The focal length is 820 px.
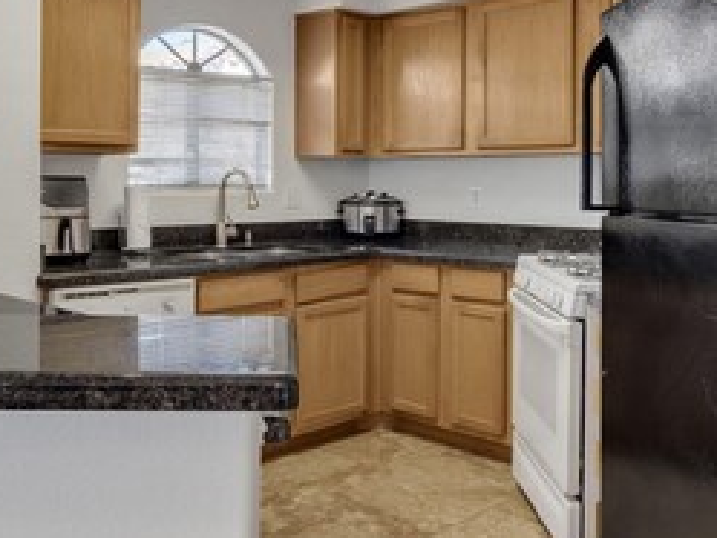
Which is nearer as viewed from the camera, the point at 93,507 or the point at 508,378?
the point at 93,507

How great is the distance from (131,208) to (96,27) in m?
0.91

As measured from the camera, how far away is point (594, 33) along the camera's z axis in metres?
3.78

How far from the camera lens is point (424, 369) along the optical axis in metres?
4.18

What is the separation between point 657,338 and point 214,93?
3085 millimetres

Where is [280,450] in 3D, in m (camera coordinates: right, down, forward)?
(-0.39, 0.85, 4.01)

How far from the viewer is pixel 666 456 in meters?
1.81

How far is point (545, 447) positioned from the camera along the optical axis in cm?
317

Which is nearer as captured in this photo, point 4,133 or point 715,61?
point 715,61

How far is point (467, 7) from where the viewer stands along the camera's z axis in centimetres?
424

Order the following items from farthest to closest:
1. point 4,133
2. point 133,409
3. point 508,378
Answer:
point 508,378 > point 4,133 > point 133,409

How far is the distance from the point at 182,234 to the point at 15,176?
4.64ft

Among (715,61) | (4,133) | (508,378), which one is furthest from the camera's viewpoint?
(508,378)

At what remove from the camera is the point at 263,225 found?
4578 millimetres

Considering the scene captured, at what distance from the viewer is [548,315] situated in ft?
10.3

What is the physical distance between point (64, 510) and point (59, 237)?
266cm

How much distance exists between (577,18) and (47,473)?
3.46m

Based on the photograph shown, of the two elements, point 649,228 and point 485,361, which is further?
point 485,361

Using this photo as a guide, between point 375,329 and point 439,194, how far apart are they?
0.98m

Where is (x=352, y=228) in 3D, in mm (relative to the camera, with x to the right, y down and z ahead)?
(-50, -256, 4869)

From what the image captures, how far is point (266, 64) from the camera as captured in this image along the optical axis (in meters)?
4.52

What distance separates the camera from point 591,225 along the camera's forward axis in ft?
13.6

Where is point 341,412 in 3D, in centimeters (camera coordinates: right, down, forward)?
(-10, 70, 419)
